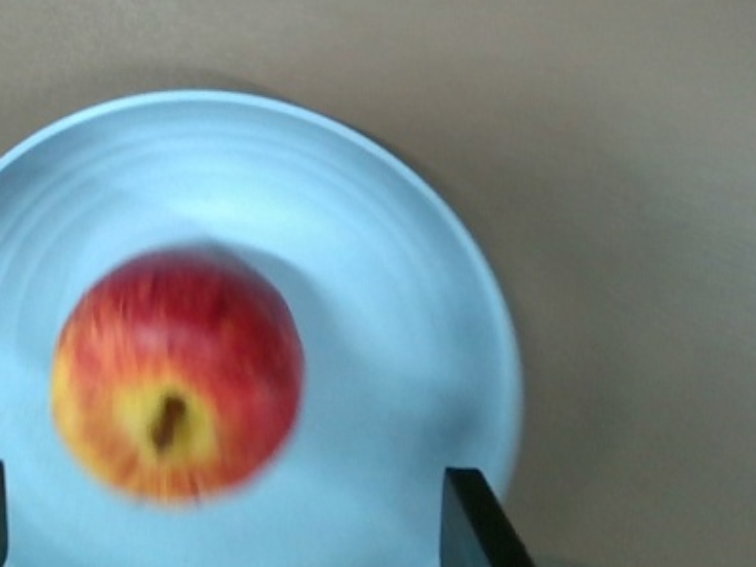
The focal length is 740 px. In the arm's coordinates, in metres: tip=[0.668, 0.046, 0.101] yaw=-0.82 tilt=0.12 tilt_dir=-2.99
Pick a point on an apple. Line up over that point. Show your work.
Apple: at (178, 377)
Going straight down, the gripper lands at: (243, 428)
Gap right in the image ≈ -0.017 m
Gap up in the image ≈ 0.016 m
Image right, in the arm's axes = (cos(yaw), sin(yaw)) = (cos(-0.82), sin(-0.82)) = (0.682, -0.731)
Image up, in the arm's axes = (-sin(yaw), cos(yaw)) = (0.731, 0.682)
Move = gap right × image right + gap up × image up = -0.017 × (0.682, -0.731) + 0.016 × (0.731, 0.682) = (0.000, 0.023) m
New position = tip + move = (0.668, 0.046) + (0.000, 0.023) = (0.668, 0.069) m
Length of the move = √(0.000² + 0.023²) = 0.023 m
Lined up before moving (within 0.02 m)? 0.023 ≥ 0.02, so no
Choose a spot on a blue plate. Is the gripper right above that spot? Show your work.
Blue plate: at (398, 260)
Going straight down, the gripper lands at: (243, 428)
Gap right in the image ≈ 0.046 m
Gap up in the image ≈ 0.035 m
Image right, in the arm's axes = (cos(yaw), sin(yaw)) = (cos(-0.82), sin(-0.82)) = (0.682, -0.731)
Image up, in the arm's axes = (-sin(yaw), cos(yaw)) = (0.731, 0.682)
Move = gap right × image right + gap up × image up = 0.046 × (0.682, -0.731) + 0.035 × (0.731, 0.682) = (0.057, -0.010) m
New position = tip + move = (0.668, 0.046) + (0.057, -0.010) = (0.725, 0.036) m
Length of the move = √(0.057² + (-0.010)²) = 0.058 m
Lined up (within 0.02 m)? 0.058 ≥ 0.02, so no
